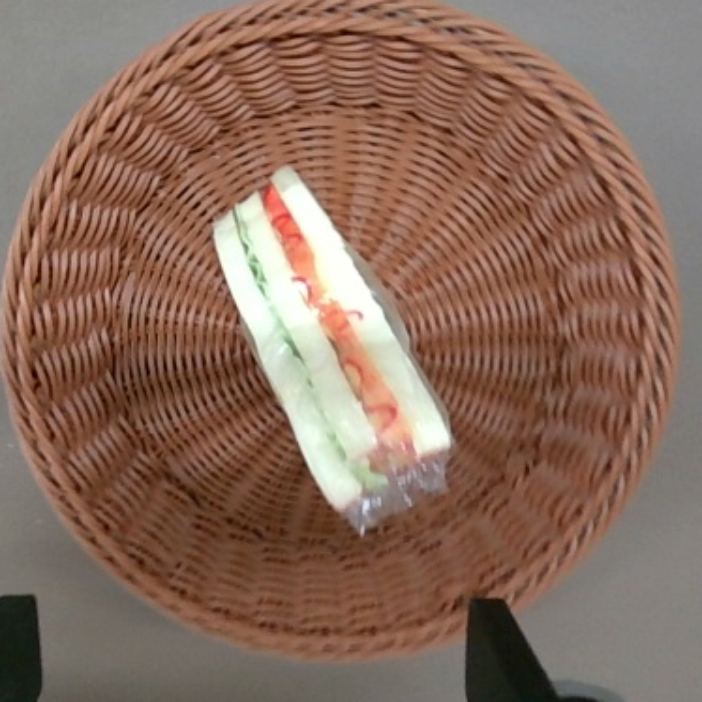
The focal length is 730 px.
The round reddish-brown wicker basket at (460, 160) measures 11.3 inches across.
